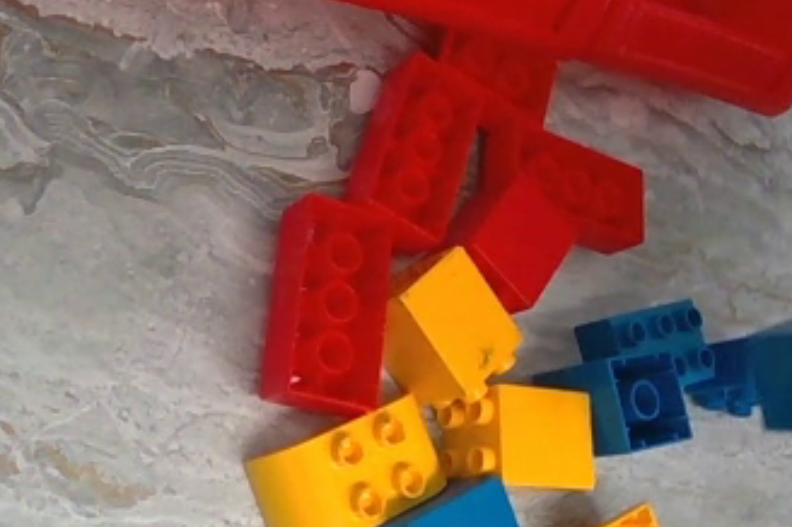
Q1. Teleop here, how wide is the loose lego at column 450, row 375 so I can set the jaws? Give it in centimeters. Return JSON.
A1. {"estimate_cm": 4.3}

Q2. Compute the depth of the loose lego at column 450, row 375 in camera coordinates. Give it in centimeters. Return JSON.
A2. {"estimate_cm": 29.7}

